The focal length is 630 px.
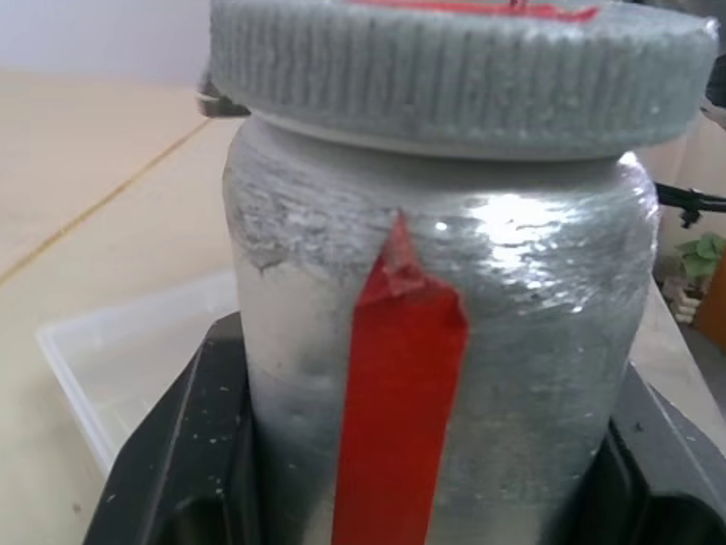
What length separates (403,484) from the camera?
0.061 meters

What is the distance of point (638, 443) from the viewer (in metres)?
0.066

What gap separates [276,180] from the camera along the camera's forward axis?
0.060 meters

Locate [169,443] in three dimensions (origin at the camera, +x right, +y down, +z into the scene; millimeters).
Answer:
(-20, 18, 64)

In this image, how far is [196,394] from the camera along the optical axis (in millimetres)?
69

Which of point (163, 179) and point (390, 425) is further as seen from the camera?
point (163, 179)

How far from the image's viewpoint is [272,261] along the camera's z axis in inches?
2.37

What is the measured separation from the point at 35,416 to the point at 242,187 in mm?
213

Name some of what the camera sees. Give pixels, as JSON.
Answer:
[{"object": "clear box", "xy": [134, 359]}]

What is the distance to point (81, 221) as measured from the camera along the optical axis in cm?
38.0

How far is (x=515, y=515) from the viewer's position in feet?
0.215

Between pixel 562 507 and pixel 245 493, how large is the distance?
3.4 centimetres

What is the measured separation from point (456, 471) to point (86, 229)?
1.186ft

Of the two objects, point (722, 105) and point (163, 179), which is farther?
point (163, 179)

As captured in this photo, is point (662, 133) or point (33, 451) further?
point (33, 451)

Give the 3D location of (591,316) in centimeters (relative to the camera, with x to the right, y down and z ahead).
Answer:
(2.1, 0.4, 5.9)

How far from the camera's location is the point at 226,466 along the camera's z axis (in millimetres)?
60
